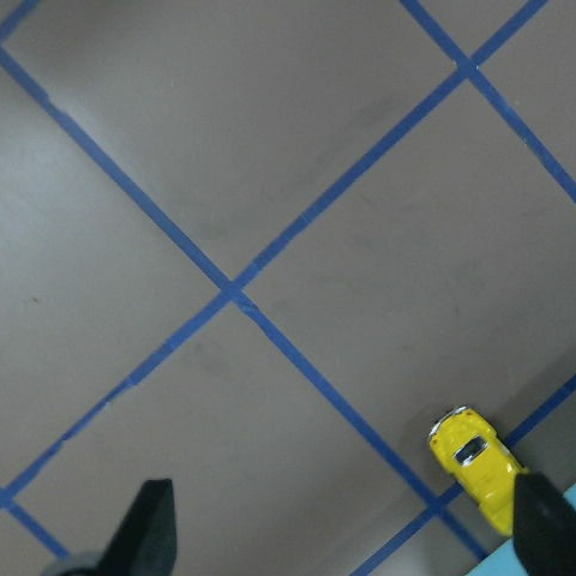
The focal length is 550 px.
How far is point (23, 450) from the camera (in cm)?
42.9
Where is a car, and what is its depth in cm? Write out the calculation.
Position in the image: (466, 444)
Edges: (463, 487), (507, 450)
Span in the image = √((507 - 463)² + (487 - 450)²) = 57 px
Actual span ≈ 4.2 cm
Distance from the camera = focal length · actual span / span in the image = 550 · 4.2 / 57 = 40.5 cm
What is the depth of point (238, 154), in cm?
40.9
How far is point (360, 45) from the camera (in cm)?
40.2
